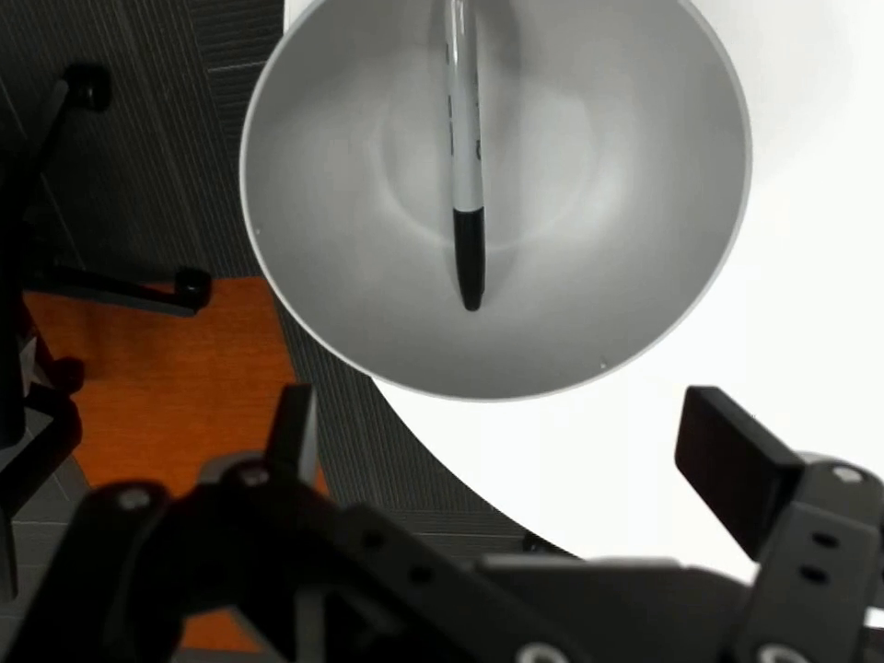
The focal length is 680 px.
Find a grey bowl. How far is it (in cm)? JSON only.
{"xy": [601, 304], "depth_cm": 28.6}
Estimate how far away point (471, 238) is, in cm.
30.2
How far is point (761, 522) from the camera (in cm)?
12.7
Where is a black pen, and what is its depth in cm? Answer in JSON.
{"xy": [466, 157], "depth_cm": 28.2}
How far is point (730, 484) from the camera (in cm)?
13.7
